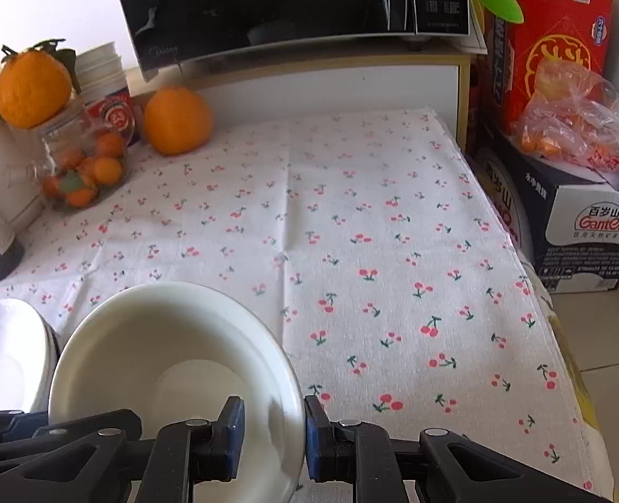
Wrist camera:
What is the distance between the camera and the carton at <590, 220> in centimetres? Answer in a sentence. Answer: The range from the camera to the carton at <590, 220> is 53.3 cm.
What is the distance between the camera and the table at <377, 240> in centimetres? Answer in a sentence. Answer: The range from the camera to the table at <377, 240> is 32.9 cm.
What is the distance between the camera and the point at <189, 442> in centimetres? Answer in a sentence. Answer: The range from the camera to the point at <189, 442> is 7.7 cm.
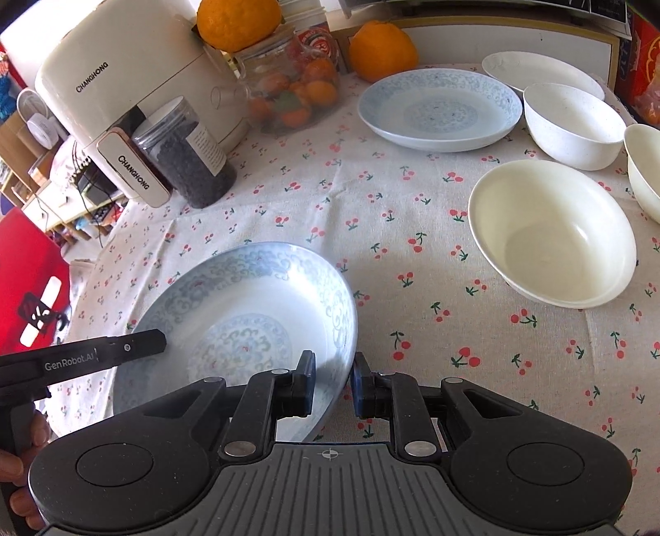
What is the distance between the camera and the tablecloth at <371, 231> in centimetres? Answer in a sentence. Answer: The range from the camera to the tablecloth at <371, 231> is 23.1 cm.
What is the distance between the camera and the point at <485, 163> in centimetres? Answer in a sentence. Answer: The range from the camera to the point at <485, 163> is 23.4 cm.
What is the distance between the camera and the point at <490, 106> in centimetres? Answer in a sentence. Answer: The range from the camera to the point at <490, 106> is 26.7 cm.
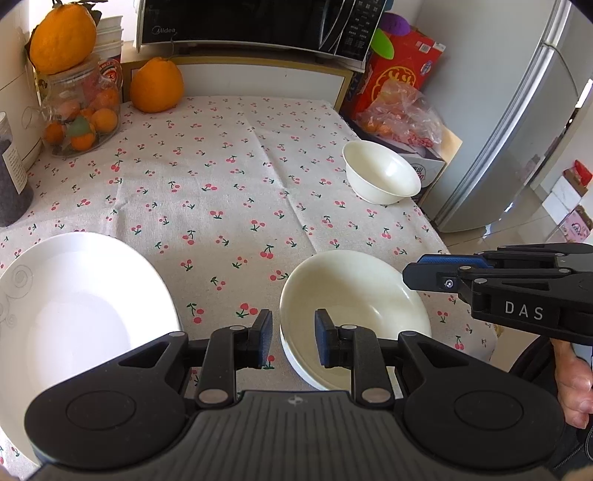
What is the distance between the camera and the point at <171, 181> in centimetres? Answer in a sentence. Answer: The range from the camera to the point at <171, 181> is 28.5 cm.
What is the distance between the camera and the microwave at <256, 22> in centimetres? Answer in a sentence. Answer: The range from the camera to the microwave at <256, 22> is 34.9 cm.
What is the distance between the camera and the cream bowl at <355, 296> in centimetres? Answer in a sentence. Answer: The range from the camera to the cream bowl at <355, 296> is 19.2 cm.
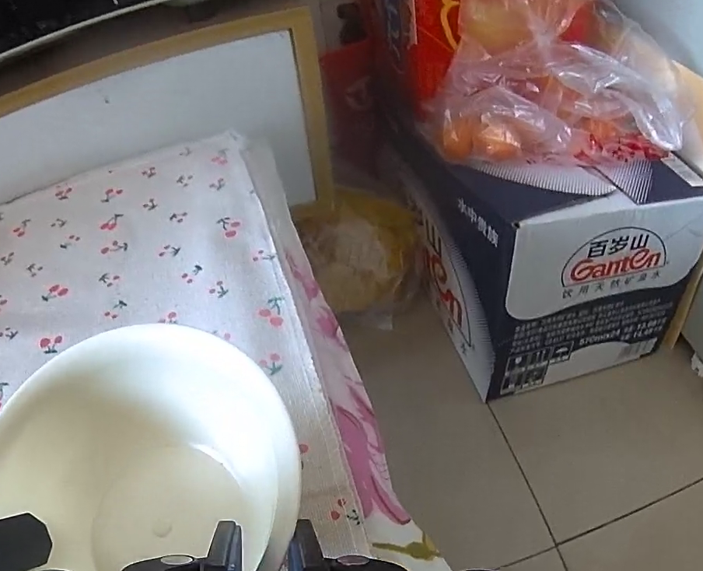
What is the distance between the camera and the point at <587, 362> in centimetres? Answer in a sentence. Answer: The range from the camera to the point at <587, 362> is 60.2 cm.
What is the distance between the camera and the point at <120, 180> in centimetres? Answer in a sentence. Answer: The range from the camera to the point at <120, 180> is 39.1 cm.
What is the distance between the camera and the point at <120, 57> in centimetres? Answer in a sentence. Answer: The range from the camera to the point at <120, 57> is 37.9 cm.
